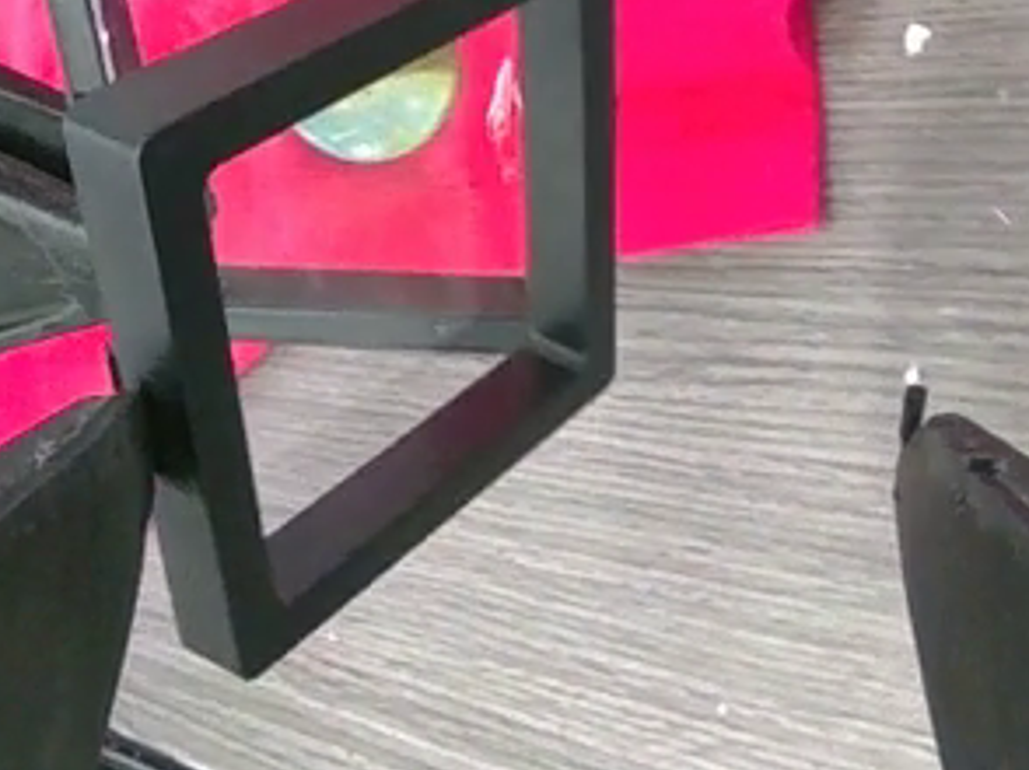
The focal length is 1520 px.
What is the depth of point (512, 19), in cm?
17.1
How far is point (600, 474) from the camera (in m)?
0.324
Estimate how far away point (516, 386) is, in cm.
18.8
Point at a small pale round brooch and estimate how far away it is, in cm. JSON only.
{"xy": [379, 106], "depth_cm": 16.2}
